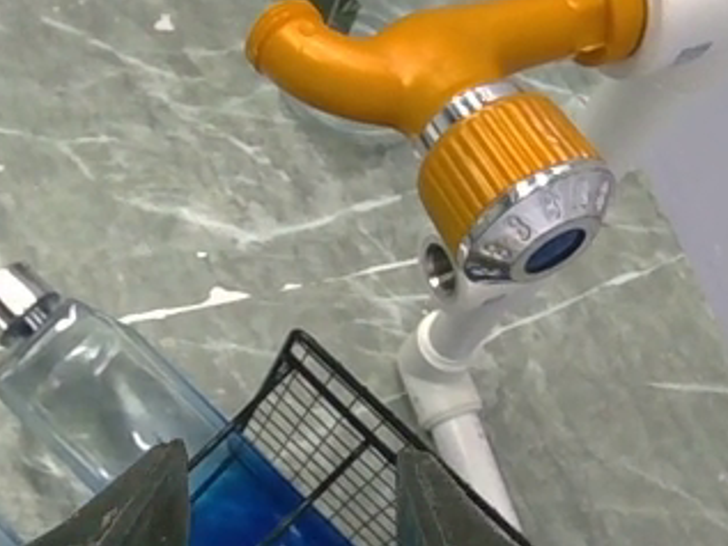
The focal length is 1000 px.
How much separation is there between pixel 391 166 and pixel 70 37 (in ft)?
0.650

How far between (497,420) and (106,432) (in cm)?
22.1

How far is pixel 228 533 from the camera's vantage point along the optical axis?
40.2cm

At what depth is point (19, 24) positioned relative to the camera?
56.9cm

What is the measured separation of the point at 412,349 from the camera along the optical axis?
50.1 cm

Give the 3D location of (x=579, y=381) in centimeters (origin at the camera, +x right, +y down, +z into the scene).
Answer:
(12.0, 6.2, 56.1)

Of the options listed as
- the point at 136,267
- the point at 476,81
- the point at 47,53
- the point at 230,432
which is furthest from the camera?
the point at 47,53

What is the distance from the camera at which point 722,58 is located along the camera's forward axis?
28.0cm

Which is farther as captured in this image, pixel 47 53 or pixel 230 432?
pixel 47 53

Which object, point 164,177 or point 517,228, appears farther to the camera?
point 164,177

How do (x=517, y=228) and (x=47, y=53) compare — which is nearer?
(x=517, y=228)

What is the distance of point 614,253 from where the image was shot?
1.992 ft

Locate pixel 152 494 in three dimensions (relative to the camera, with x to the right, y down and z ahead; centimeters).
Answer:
(-2.5, 2.6, 11.6)

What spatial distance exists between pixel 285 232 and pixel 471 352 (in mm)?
134

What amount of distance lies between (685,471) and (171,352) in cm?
29.0

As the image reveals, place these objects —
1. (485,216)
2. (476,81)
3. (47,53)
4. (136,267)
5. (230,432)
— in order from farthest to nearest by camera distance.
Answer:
(47,53), (136,267), (230,432), (476,81), (485,216)

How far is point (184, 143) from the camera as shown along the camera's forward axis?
0.562m

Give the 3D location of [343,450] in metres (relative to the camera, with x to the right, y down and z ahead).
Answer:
(-0.011, 0.091, 0.501)

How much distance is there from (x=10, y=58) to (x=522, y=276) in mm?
423

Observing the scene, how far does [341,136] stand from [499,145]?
1.262 feet

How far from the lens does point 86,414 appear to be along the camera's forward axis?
40.7 cm

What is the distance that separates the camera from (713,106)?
587mm

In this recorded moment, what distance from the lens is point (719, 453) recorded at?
564mm
